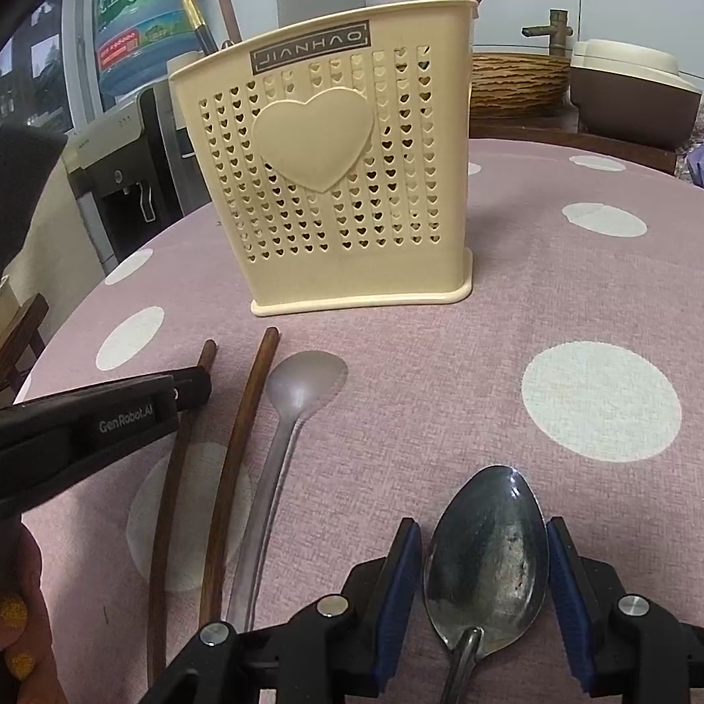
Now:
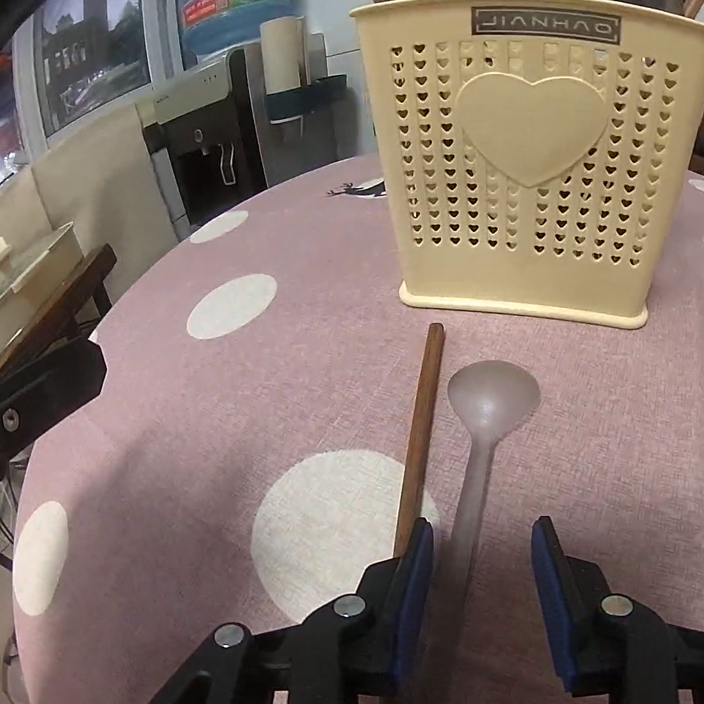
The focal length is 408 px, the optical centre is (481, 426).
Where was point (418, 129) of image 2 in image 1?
[229, 164]
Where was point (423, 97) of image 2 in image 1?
[227, 136]
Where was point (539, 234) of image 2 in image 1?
[343, 232]
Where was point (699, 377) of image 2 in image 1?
[516, 336]
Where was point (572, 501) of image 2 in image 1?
[360, 465]
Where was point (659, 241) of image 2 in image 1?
[453, 214]
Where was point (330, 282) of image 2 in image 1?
[203, 305]
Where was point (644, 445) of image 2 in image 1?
[440, 407]
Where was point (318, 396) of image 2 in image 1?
hidden
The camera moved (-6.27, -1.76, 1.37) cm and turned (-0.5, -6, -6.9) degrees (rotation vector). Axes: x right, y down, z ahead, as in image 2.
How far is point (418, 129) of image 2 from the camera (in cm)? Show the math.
In image 1: (229, 164)
Lens distortion: too large to triangulate
Depth: about 13.1 cm
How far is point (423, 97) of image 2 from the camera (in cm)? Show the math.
In image 1: (227, 136)
Lens distortion: too large to triangulate
Depth: about 12.1 cm
